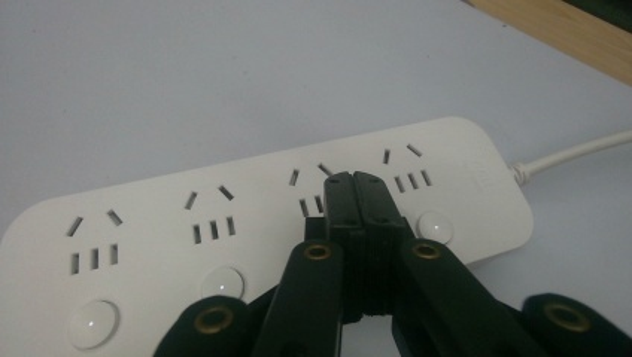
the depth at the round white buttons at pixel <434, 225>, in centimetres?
Maybe 12.8 centimetres.
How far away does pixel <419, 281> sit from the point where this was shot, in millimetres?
About 63 millimetres from the camera.
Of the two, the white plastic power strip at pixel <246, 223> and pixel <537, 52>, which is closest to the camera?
The closer one is the white plastic power strip at pixel <246, 223>.
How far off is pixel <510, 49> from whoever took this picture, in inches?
It's roughly 8.7 inches from the lens.
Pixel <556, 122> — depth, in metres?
Estimated at 0.195 metres.
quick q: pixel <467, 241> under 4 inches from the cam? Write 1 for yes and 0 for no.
0
